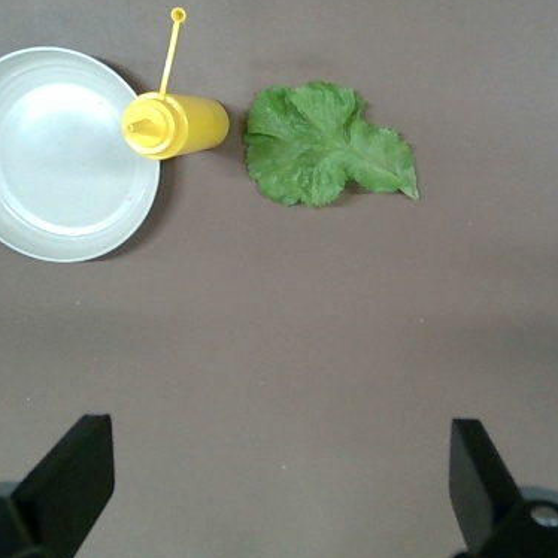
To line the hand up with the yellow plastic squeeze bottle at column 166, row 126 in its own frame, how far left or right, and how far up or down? 9.4 centimetres to the left, 9.7 centimetres up
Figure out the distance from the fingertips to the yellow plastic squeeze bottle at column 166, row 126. 27.5 centimetres
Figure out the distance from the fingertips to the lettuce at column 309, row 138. 38.3 centimetres
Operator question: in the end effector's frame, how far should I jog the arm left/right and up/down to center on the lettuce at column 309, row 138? 0.1 centimetres to the right, 9.3 centimetres up
